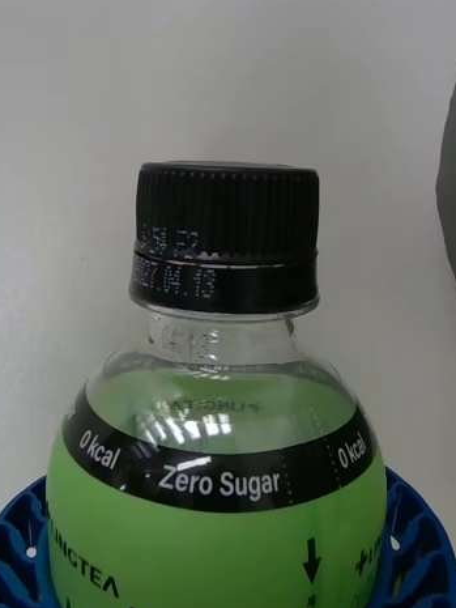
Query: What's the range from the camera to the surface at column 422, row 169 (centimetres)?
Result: 15.8
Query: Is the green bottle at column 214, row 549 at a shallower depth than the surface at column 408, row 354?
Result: yes
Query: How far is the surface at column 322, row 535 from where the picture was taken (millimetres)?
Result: 87
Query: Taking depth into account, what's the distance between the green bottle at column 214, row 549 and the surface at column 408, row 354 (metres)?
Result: 0.111
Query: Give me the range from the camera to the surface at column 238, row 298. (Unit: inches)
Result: 3.5
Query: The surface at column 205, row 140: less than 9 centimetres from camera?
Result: no
